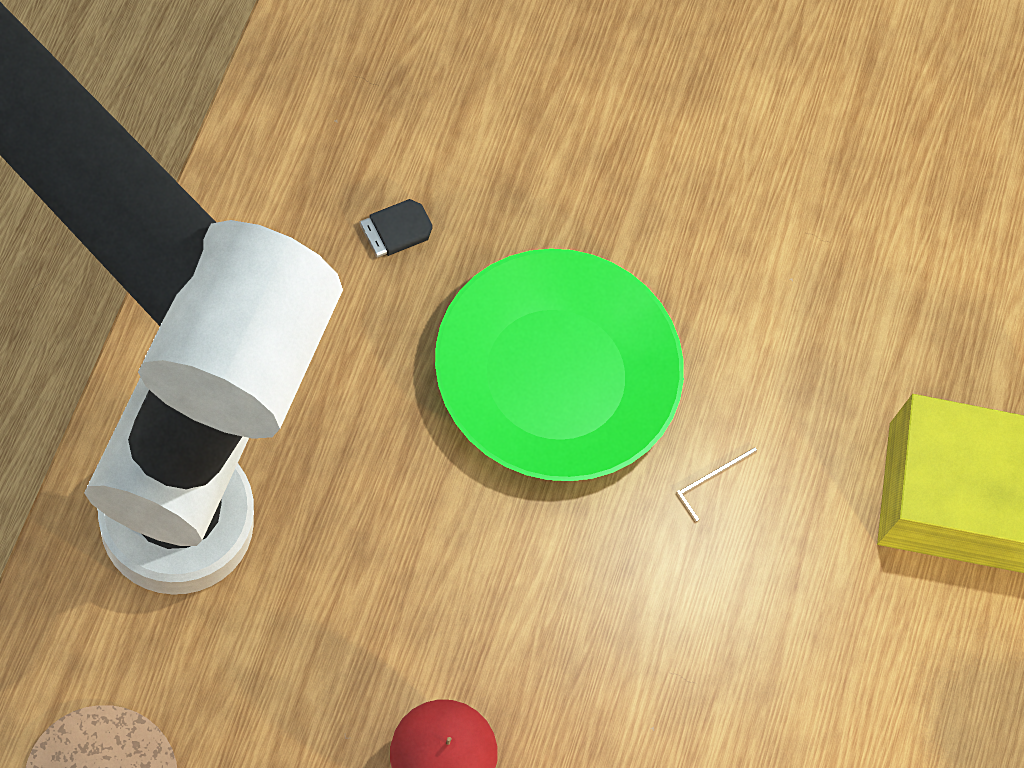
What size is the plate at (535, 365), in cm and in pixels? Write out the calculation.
Actual size ≈ 16.6 cm
Edge pixels: (435, 365), (683, 365)
Size in the image = 683 - 435 = 248 px
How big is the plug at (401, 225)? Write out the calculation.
Actual size ≈ 4.4 cm
Edge pixels: (368, 239), (427, 215)
Size in the image = √((427 - 368)² + (239 - 215)²) = 64 px
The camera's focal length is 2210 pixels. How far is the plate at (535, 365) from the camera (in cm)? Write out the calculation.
Depth = focal length · actual size / size in the image = 2210 · 16.6 / 248 = 147.9 cm
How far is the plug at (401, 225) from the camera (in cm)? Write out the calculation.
Depth = focal length · actual size / size in the image = 2210 · 4.4 / 64 = 151.9 cm
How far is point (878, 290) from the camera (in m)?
1.536
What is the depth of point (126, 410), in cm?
129.0
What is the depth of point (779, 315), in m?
1.521
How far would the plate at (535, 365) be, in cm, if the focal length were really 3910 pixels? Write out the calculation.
Depth = focal length · actual size / size in the image = 3910 · 16.6 / 248 = 261.7 cm
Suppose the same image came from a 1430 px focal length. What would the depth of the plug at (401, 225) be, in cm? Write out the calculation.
Depth = focal length · actual size / size in the image = 1430 · 4.4 / 64 = 98.3 cm
